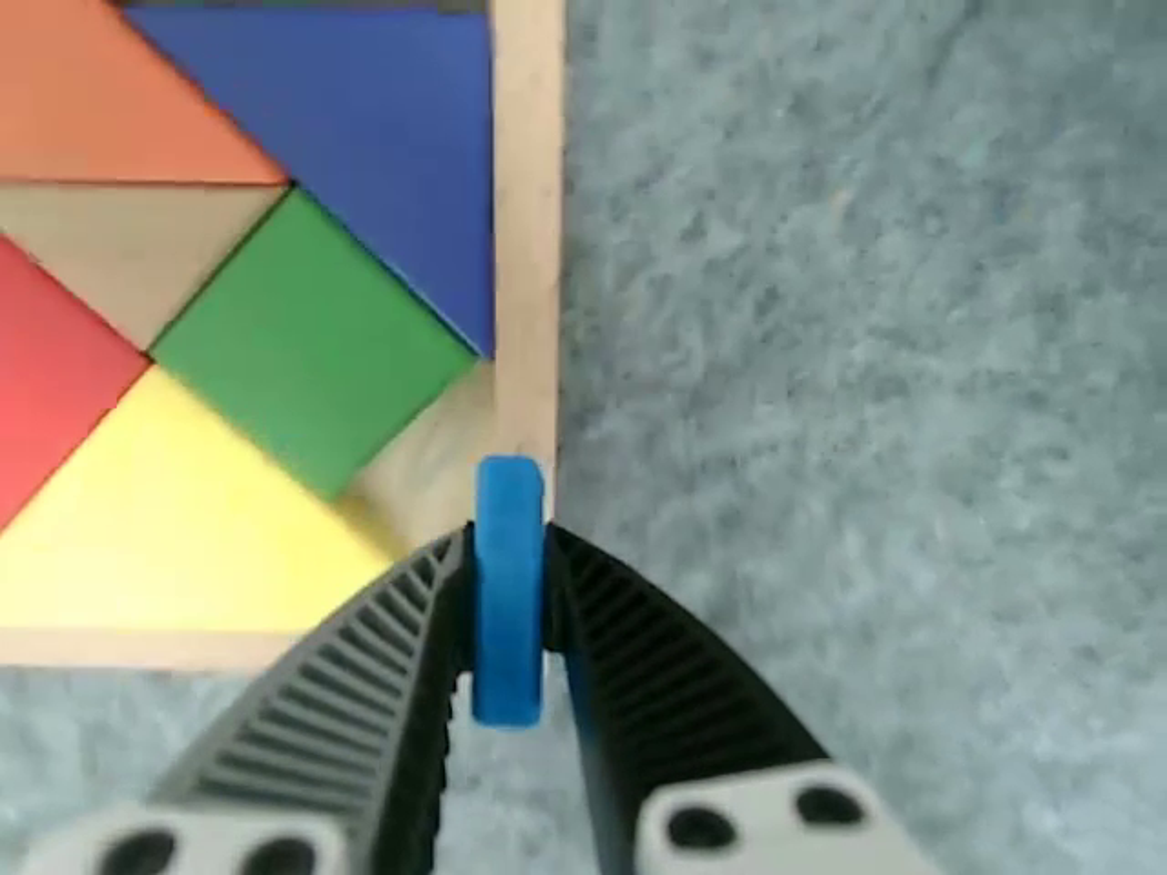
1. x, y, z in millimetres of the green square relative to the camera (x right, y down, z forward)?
[-38, -12, 124]
